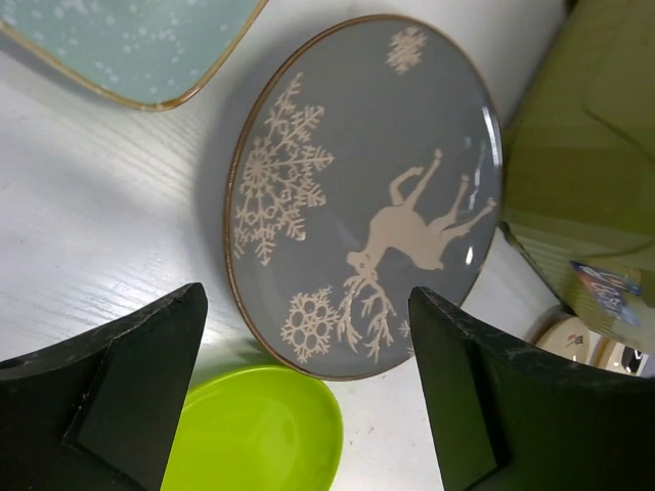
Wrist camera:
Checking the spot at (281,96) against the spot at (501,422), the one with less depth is the spot at (501,422).
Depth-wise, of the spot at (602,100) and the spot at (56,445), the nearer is the spot at (56,445).
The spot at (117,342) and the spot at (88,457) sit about 2.3 centimeters from each other.
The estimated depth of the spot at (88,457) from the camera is 7.8 centimeters.
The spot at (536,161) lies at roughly 27.4 centimeters from the camera.
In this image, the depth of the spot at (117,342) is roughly 9.0 centimeters.
